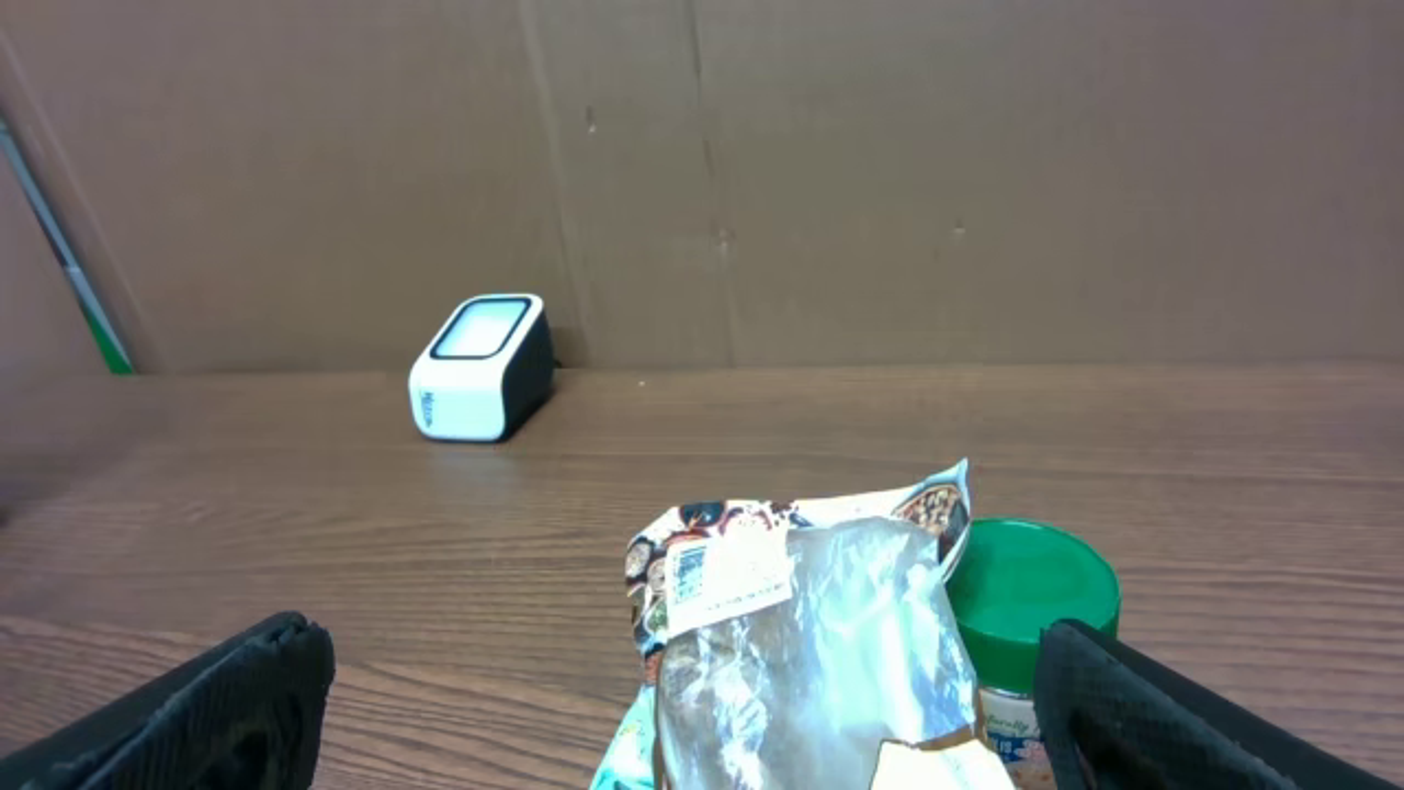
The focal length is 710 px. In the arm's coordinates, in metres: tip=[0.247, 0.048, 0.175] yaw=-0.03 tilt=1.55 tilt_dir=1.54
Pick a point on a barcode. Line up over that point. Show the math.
Barcode: pixel (694, 556)
Going straight down, the gripper lands: below the image
Gap right in the image ≈ -0.013 m
Gap up in the image ≈ 0.142 m
Image right, in the arm's axes = (cos(yaw), sin(yaw)) = (cos(-0.03), sin(-0.03)) = (1.000, -0.030)
Image up, in the arm's axes = (-sin(yaw), cos(yaw)) = (0.030, 1.000)
Move = gap right × image right + gap up × image up = -0.013 × (1.000, -0.030) + 0.142 × (0.030, 1.000) = (-0.009, 0.142) m
New position = tip + move = (0.247, 0.048) + (-0.009, 0.142) = (0.238, 0.190) m
Length of the move = √((-0.009)² + 0.142²) = 0.142 m
Lined up before moving (within 0.02 m)? 0.142 ≥ 0.02, so no
